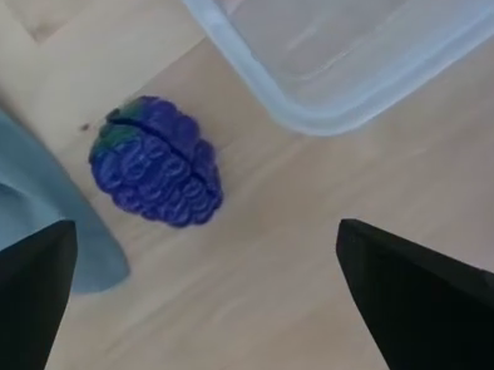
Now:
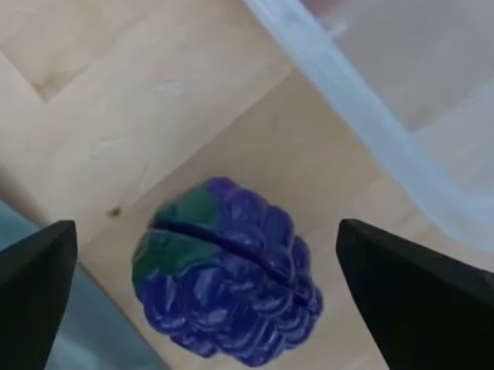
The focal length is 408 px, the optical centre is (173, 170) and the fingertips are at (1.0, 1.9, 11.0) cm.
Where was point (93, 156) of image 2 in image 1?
[70, 85]
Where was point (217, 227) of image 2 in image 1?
[142, 119]
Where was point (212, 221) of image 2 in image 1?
[139, 116]
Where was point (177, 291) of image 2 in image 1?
[115, 159]
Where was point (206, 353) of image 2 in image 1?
[130, 200]
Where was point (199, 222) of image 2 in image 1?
[131, 116]
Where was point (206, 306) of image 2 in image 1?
[132, 168]
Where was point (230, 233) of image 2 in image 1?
[149, 123]
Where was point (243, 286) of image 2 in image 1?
[156, 155]
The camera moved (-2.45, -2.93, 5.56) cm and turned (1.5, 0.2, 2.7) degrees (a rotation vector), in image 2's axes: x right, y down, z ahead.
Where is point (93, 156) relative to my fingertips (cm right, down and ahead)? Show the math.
Match in image 1: (70, 85)
Lens distortion: small
Corrected for the turn = (70, 85) rotated by (-1.5, -0.2, -2.7) degrees = (65, 101)
Parallax in y = 101 − 156 = -55 px
Pixels from centre = 101 − 170 = -69 px
Depth = (focal length × move down − pixels from centre × move ahead) / parallax = (408 × (-2.93) − (-69) × 5.56) / (-55) = (-1195.44 − (-383.64)) / (-55) = -811.8 / (-55) = 14.8 cm
Right of the camera = (x − centre x) × depth / focal length = (93 − 173) × 14.8 / 408 = -2.9 cm
Down from the camera = (y − centre y) × depth / focal length = (156 − 170) × 14.8 / 408 = -0.5 cm
From the fingertips = (right, down, depth) − fingertips = (-2.9, -0.5, 14.8) − (1.0, 1.9, 11.0) = (-3.9, -2.4, 3.8) cm
Between the fingers? no
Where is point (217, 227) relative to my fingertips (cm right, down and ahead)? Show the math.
Match in image 1: (142, 119)
Lens distortion: small
Corrected for the turn = (142, 119) rotated by (-1.5, -0.2, -2.7) degrees = (139, 131)
Parallax in y = 131 − 227 = -96 px
Pixels from centre = 131 − 170 = -39 px
Depth = (focal length × move down − pixels from centre × move ahead) / parallax = (408 × (-2.93) − (-39) × 5.56) / (-96) = (-1195.44 − (-216.84)) / (-96) = -978.6 / (-96) = 10.2 cm
Right of the camera = (x − centre x) × depth / focal length = (217 − 173) × 10.2 / 408 = 1.1 cm
Down from the camera = (y − centre y) × depth / focal length = (227 − 170) × 10.2 / 408 = 1.4 cm
From the fingertips = (right, down, depth) − fingertips = (1.1, 1.4, 10.2) − (1.0, 1.9, 11.0) = (0.1, -0.5, -0.8) cm
Between the fingers? yes
